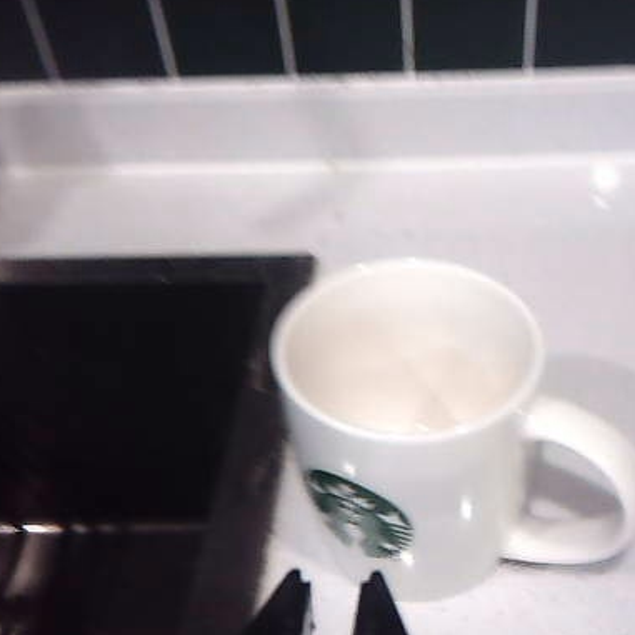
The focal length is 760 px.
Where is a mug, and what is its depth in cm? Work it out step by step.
Position in the image: (407, 359)
Endpoints: (420, 261), (494, 565)
Apparent size = √((494 - 420)² + (565 - 261)²) = 313 px
Real size ≈ 11.1 cm
Distance = focal length × real size / apparent size = 760 × 11.1 / 313 = 27.0 cm
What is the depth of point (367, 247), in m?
0.445
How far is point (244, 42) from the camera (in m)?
0.483
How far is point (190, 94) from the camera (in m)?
0.491
